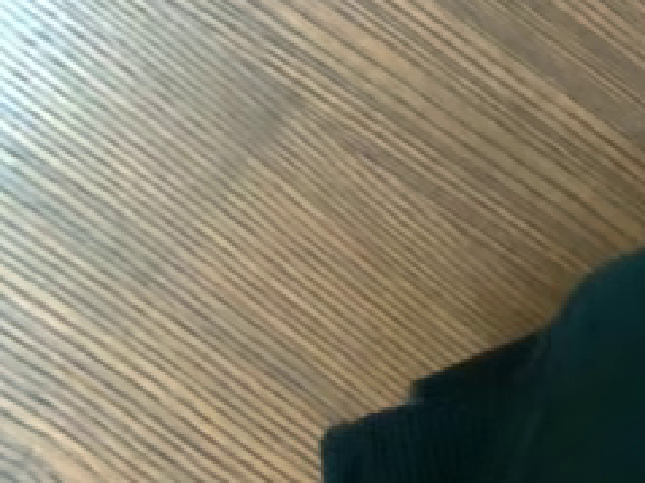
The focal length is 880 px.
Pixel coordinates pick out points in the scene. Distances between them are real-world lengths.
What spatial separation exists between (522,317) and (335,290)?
4.3 cm

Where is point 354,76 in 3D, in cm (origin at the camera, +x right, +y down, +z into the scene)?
(0.7, -3.4, 18.9)

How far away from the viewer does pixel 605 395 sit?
0.637 ft

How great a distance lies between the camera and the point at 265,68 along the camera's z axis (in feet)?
0.615

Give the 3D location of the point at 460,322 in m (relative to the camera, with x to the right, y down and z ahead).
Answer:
(0.031, 0.018, 0.193)

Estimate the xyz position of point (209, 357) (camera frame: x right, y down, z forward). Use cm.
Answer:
(-2.4, 2.5, 18.8)

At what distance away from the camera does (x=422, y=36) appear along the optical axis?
0.624 feet

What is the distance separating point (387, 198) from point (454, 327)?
0.032 meters

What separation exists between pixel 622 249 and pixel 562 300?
1.8cm

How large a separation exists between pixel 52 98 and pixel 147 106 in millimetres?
18

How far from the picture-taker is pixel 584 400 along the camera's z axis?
0.635 feet

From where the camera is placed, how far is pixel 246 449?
0.622ft

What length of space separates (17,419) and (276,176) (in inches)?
2.93

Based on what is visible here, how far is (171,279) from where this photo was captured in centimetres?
18.7

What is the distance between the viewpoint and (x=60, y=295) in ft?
0.606

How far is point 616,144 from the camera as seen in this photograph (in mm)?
195

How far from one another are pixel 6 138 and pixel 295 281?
6.5 cm

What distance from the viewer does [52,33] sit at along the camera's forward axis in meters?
0.183
